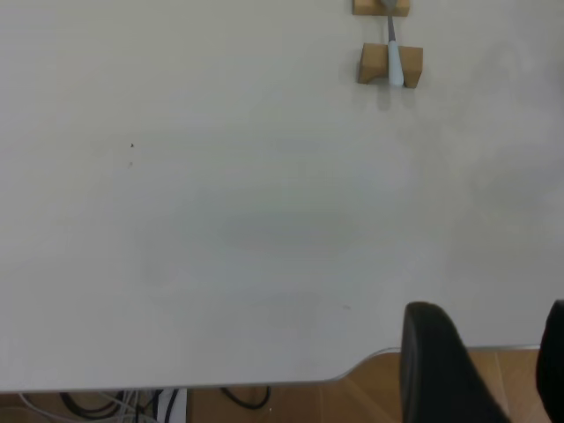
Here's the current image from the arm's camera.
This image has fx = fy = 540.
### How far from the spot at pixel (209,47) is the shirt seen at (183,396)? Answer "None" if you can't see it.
None

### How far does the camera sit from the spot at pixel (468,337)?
0.472 meters

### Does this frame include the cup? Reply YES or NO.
NO

